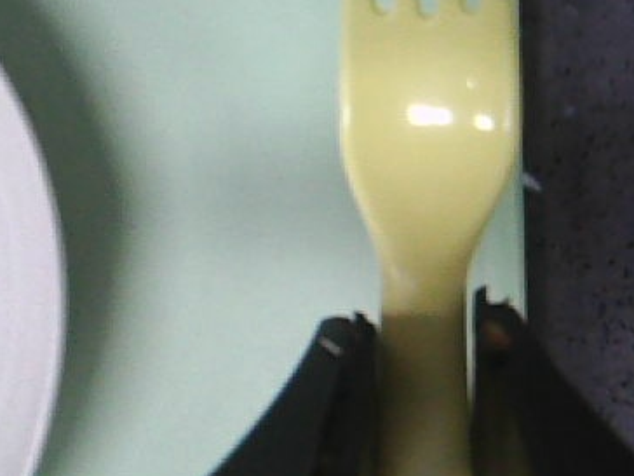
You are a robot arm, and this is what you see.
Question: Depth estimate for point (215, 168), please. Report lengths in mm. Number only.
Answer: 228

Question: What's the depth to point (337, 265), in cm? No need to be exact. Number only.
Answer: 23

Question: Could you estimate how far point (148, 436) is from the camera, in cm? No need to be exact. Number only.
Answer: 24

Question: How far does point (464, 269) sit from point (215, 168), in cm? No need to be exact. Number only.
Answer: 12

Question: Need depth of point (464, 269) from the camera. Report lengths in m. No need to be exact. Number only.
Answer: 0.12

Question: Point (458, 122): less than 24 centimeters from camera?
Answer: yes

